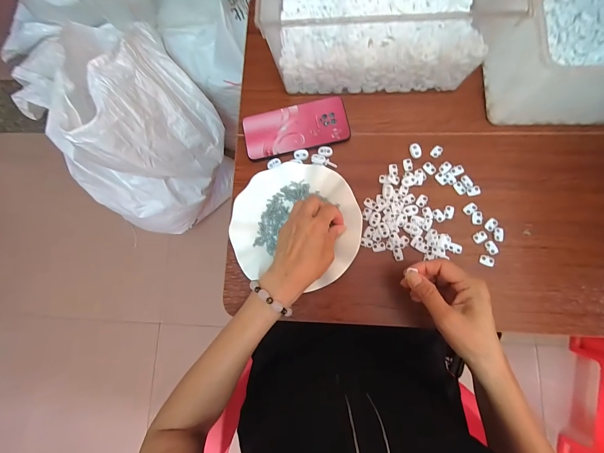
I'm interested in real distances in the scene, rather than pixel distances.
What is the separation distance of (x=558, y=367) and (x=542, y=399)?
10.1 centimetres

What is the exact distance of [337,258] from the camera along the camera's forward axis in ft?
1.245

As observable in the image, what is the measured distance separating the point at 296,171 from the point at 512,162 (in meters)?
0.322

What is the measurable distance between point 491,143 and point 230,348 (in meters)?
0.467

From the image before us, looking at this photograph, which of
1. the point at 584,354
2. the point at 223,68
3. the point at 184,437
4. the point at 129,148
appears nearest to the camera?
the point at 184,437

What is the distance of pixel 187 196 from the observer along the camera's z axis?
27.92 inches

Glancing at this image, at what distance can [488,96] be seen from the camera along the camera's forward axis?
1.355 feet

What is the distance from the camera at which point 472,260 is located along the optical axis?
38.6 cm

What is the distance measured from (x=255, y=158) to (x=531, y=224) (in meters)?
0.414

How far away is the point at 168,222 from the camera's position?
0.743 metres

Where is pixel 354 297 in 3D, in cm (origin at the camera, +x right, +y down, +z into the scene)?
(7.7, 10.4, 40.0)

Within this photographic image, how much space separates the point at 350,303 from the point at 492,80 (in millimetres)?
392

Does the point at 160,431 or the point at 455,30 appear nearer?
the point at 160,431

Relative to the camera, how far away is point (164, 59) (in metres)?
0.597

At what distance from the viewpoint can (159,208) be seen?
0.695m

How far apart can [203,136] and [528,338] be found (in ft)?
3.549

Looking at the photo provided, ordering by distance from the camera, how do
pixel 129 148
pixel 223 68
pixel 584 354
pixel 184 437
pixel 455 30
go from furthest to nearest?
pixel 584 354 > pixel 223 68 > pixel 129 148 > pixel 455 30 > pixel 184 437

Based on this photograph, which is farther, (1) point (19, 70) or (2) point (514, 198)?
(1) point (19, 70)

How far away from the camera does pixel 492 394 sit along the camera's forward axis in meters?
0.290

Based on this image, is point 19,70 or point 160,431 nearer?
point 160,431

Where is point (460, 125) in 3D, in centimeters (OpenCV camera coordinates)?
(24.5, -15.6, 42.2)

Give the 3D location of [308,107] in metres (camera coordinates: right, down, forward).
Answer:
(0.010, -0.190, 0.439)

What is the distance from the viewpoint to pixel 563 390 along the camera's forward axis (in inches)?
30.99
